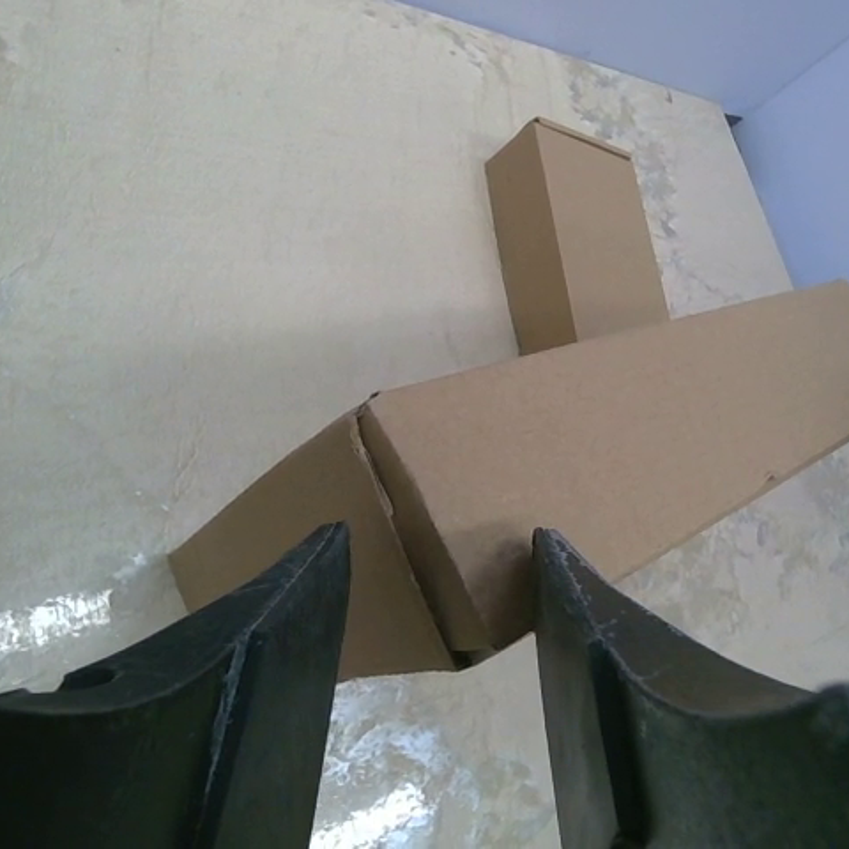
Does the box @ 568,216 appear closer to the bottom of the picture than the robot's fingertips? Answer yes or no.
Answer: No
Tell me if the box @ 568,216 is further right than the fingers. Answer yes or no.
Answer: Yes
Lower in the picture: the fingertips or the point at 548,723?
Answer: The point at 548,723
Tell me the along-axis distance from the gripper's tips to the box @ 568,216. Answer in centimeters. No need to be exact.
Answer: 30cm
